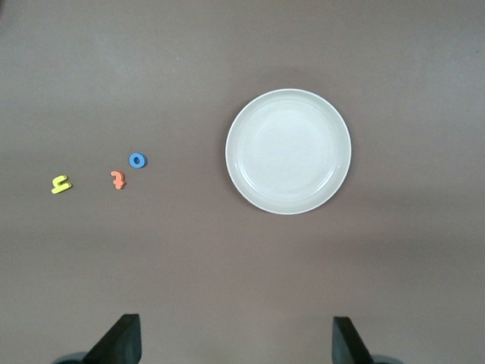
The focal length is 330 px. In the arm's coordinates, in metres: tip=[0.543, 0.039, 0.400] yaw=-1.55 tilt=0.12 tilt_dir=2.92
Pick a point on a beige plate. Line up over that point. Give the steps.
Beige plate: pixel (287, 150)
Spot straight below the gripper: (259, 185)
Offset right in the image ≈ 0.047 m
Offset up in the image ≈ 0.055 m
Image right, in the arm's axes = (cos(yaw), sin(yaw)) = (cos(-1.55), sin(-1.55)) = (0.021, -1.000)
Image up, in the arm's axes = (-sin(yaw), cos(yaw)) = (1.000, 0.021)
Move = offset right * image right + offset up * image up = 0.047 * (0.021, -1.000) + 0.055 * (1.000, 0.021) = (0.056, -0.046) m
Target = tip + move = (0.543, 0.039) + (0.056, -0.046) = (0.599, -0.007) m
Length of the move = sqrt(0.056^2 + (-0.046)^2) = 0.072 m
Lined up before moving (within 0.02 m)? 0.072 >= 0.02, so no
